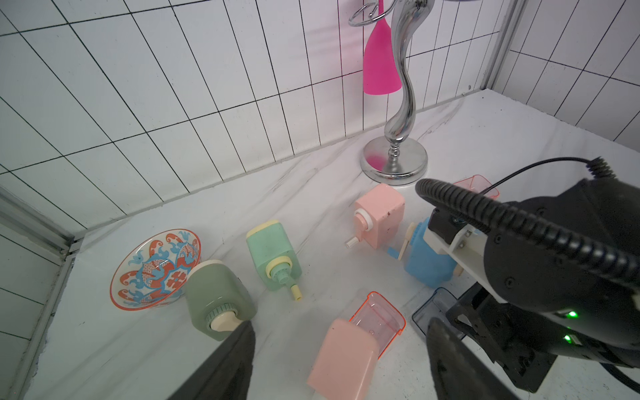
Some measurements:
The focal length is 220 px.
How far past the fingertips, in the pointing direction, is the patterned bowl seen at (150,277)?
0.199m along the approach axis.
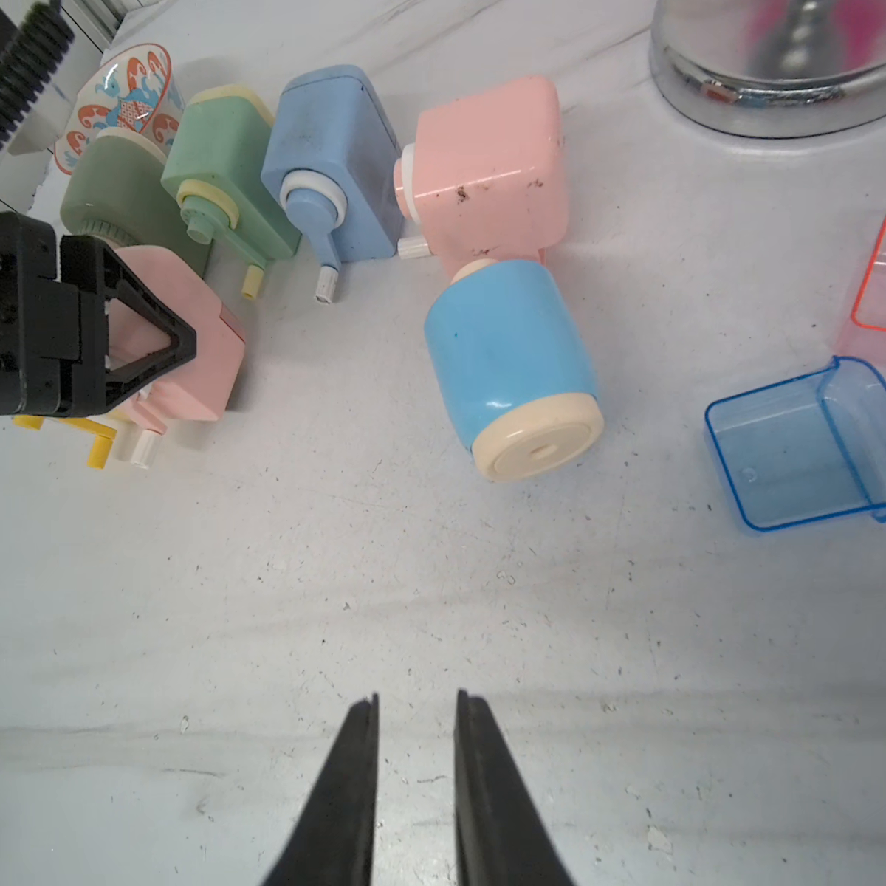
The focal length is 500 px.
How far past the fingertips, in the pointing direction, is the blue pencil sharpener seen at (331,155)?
0.222m along the approach axis.
